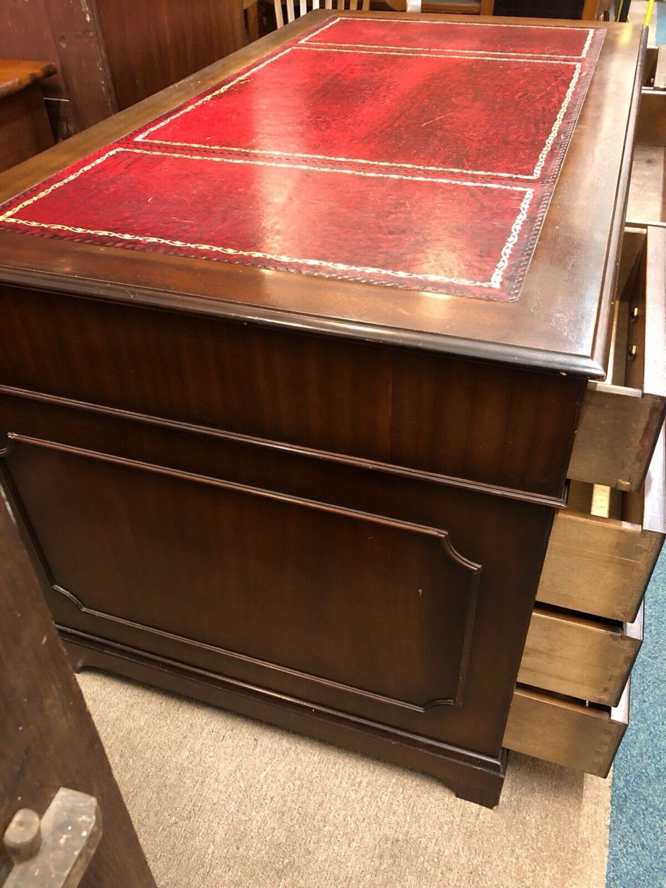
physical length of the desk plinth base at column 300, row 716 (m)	0.76
